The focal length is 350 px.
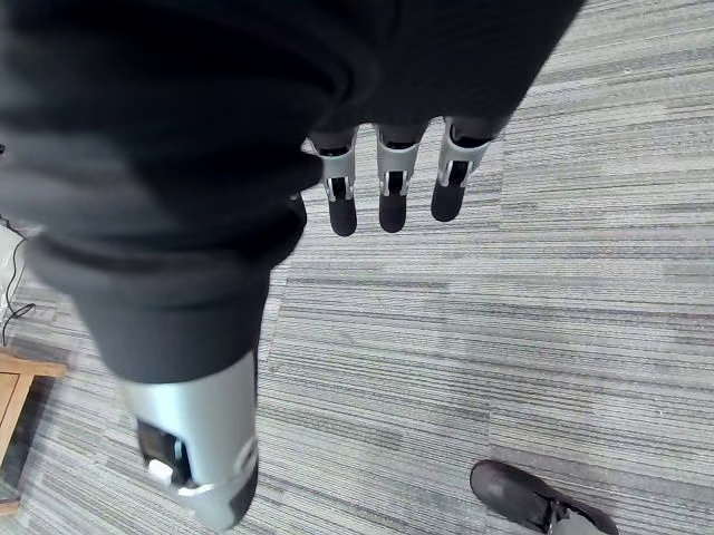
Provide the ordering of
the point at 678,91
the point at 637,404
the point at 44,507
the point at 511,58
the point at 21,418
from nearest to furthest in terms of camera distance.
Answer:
1. the point at 511,58
2. the point at 637,404
3. the point at 678,91
4. the point at 44,507
5. the point at 21,418

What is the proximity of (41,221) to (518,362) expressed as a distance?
587 mm

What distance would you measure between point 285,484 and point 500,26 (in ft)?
2.294

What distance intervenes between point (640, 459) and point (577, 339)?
16.4 centimetres

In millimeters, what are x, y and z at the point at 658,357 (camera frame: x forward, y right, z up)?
(470, 426, -97)

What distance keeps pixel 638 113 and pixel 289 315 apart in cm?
70.2

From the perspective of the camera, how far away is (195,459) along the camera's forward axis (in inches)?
2.85

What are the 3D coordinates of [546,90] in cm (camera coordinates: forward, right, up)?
(64.7, 37.7, 35.5)

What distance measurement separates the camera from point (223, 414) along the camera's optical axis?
7.1 cm

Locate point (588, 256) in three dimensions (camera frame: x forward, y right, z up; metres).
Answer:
(0.537, 0.377, 0.042)

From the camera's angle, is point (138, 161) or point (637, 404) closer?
point (138, 161)

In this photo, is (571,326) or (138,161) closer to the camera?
(138,161)

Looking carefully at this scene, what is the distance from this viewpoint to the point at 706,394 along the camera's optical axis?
0.439m

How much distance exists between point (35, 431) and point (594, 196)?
146.4 centimetres

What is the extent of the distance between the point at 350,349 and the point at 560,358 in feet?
1.082

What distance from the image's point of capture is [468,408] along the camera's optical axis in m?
0.541

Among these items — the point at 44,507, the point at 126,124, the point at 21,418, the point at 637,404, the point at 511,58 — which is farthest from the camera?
the point at 21,418

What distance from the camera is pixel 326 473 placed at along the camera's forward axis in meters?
0.600

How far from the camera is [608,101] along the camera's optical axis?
591mm

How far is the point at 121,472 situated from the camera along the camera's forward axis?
0.813 meters

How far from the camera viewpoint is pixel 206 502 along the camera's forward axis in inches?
3.09

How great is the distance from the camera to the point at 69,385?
1.000 m

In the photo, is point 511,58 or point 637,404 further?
point 637,404
